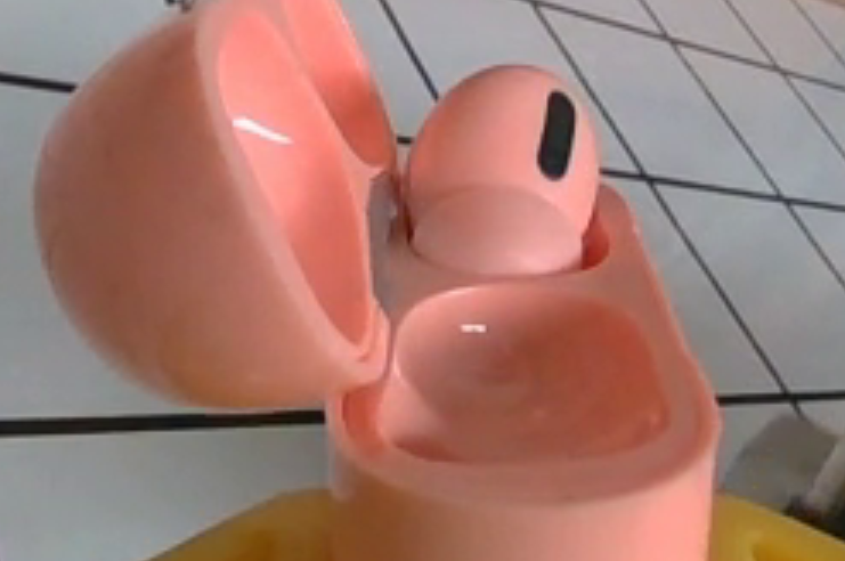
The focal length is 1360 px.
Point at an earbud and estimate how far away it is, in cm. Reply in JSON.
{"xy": [504, 162], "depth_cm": 9.6}
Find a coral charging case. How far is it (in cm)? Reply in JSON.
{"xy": [521, 422], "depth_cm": 7.9}
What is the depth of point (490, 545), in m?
0.064
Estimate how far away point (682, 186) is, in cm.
53.5
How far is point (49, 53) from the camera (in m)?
0.353
